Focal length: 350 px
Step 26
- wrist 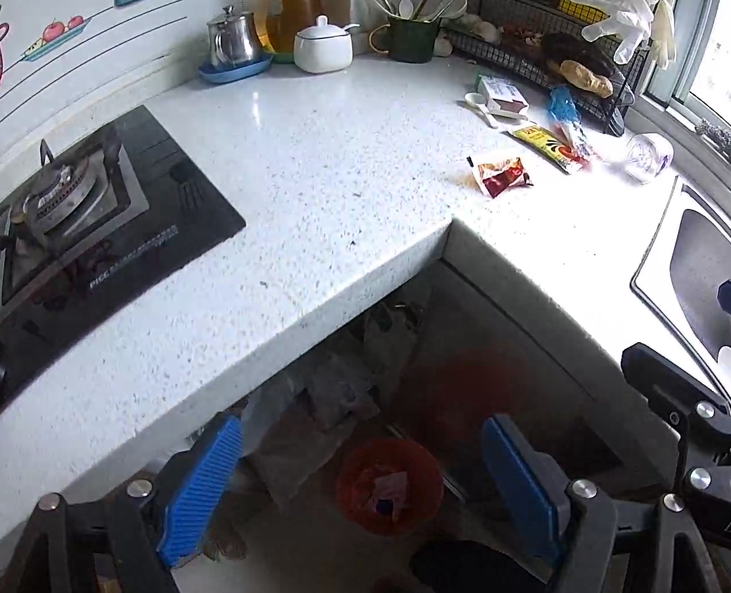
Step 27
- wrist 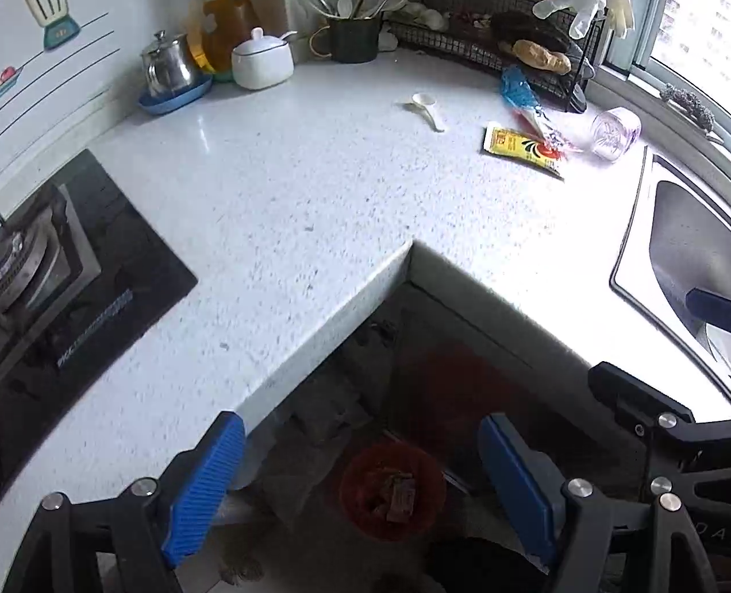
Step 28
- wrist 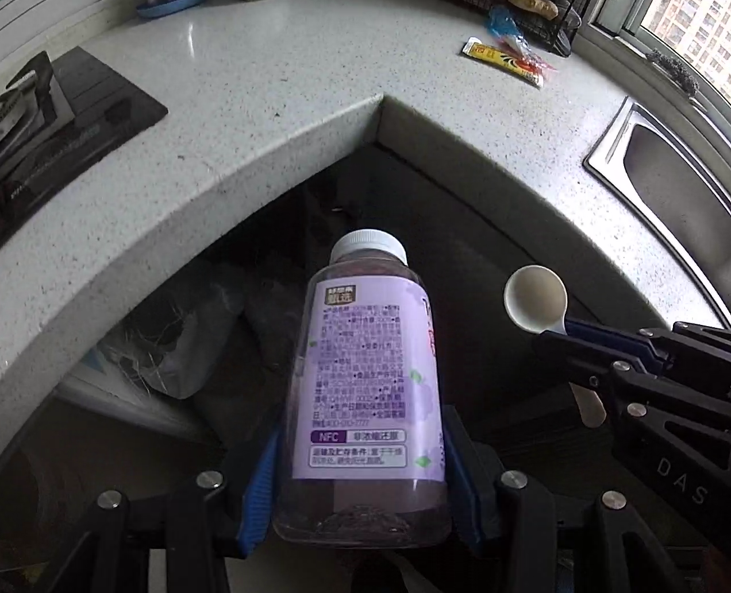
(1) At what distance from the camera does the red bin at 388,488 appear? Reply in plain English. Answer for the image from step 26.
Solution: The camera is 76 cm from the red bin at 388,488.
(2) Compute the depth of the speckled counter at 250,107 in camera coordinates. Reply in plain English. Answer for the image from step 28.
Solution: The depth is 21 cm.
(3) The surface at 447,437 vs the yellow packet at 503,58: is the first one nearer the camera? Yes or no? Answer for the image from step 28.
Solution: yes
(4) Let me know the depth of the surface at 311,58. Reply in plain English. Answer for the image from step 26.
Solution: Approximately 43 cm.
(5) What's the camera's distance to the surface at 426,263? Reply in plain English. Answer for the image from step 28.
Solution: It's roughly 36 cm from the lens.
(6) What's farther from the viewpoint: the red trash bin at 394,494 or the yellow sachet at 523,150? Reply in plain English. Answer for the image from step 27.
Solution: I think the red trash bin.
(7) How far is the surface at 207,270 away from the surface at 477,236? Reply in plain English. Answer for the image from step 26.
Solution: roughly 20 cm
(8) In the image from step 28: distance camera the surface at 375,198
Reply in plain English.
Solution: It's roughly 34 cm from the lens.
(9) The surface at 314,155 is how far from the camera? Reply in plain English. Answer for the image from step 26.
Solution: Close to 32 cm.
